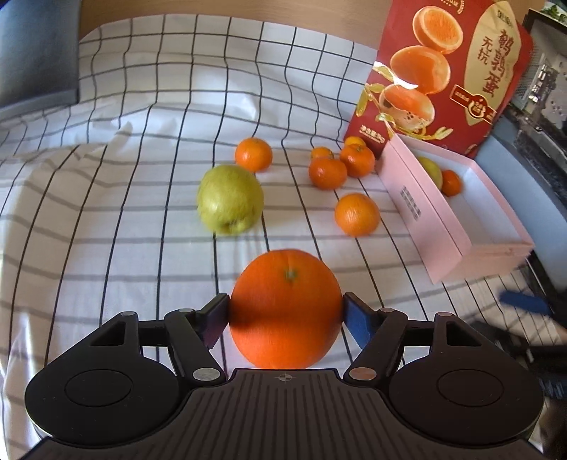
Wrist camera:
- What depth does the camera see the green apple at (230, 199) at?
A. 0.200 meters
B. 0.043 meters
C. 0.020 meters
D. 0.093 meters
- A. 0.200 meters
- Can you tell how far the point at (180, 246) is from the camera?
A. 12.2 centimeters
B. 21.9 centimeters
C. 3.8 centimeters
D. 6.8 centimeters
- B. 21.9 centimeters
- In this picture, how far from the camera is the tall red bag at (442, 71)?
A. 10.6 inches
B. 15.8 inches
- A. 10.6 inches
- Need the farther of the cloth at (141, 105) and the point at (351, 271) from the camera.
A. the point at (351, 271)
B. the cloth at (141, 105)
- B. the cloth at (141, 105)
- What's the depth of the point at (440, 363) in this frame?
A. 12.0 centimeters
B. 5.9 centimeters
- B. 5.9 centimeters
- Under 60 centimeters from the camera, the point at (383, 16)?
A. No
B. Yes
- B. Yes
